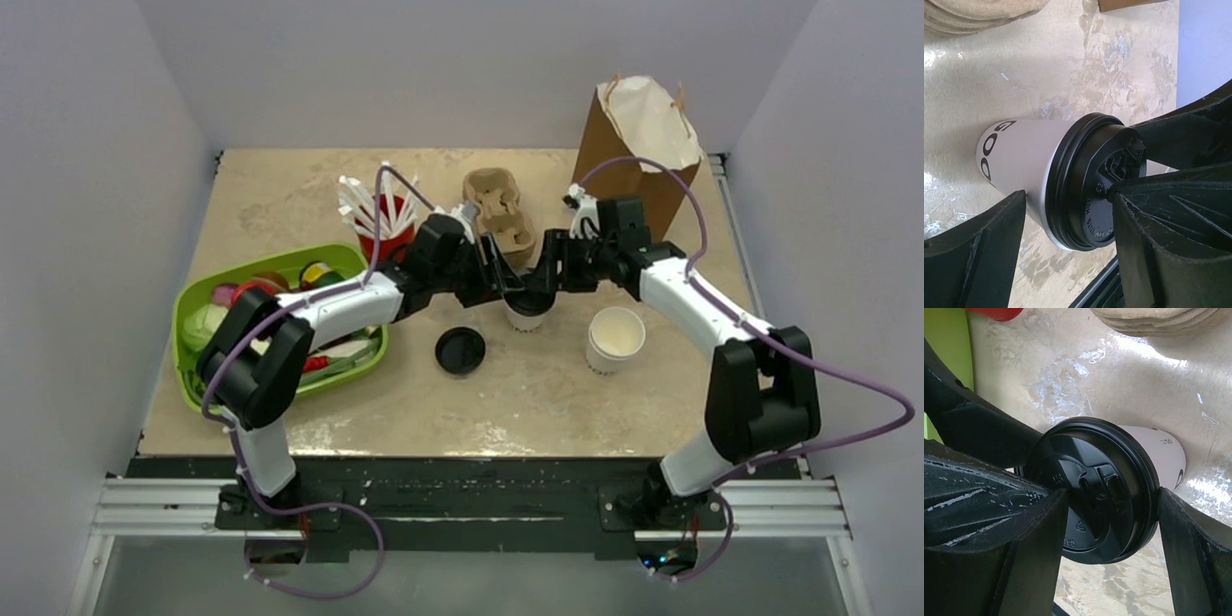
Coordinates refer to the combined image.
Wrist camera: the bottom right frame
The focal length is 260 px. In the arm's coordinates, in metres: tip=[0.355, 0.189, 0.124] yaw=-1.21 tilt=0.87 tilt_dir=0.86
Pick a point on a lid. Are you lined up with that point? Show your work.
Lid: pixel (1096, 491)
Where the gripper would land if lowered straight down: (1111, 493)
Error right in the image ≈ 0.001 m
Error up in the image ≈ 0.005 m
Image right, in the arm's axes = (cos(yaw), sin(yaw)) = (cos(-1.21), sin(-1.21)) = (0.353, -0.936)
Image up, in the arm's axes = (-sin(yaw), cos(yaw)) = (0.936, 0.353)
Move = error right × image right + error up × image up = 0.001 × (0.353, -0.936) + 0.005 × (0.936, 0.353) = (0.005, 0.001) m
Target = tip + move = (0.355, 0.189) + (0.005, 0.001) = (0.360, 0.190) m
Length of the move = √(0.005² + 0.001²) = 0.005 m
Lined up (within 0.02 m)? 0.005 < 0.02, so yes
